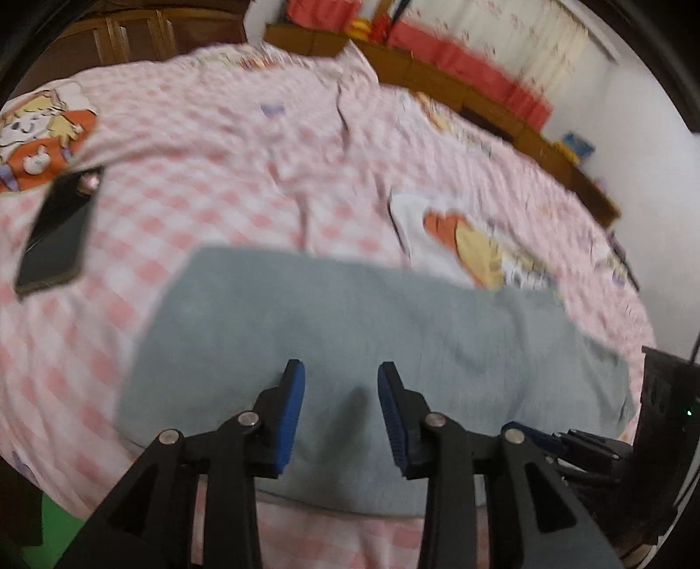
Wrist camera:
- Next: the point at (310, 282) or the point at (221, 442), which is closer to the camera?
- The point at (221, 442).
- Is the point at (411, 473) more in the foreground than the point at (274, 228)? True or false?
- True.
- The point at (161, 374) is it farther from camera than the point at (158, 184)? True or false?
- False.
- How far do you reckon the point at (274, 228) is from the point at (310, 282)?
- 77 mm.
- Give the depth of the point at (378, 281) relative to the camera.
- 176 mm.
- Distance of the point at (161, 374) relative to the point at (378, 281)?
- 143 mm.
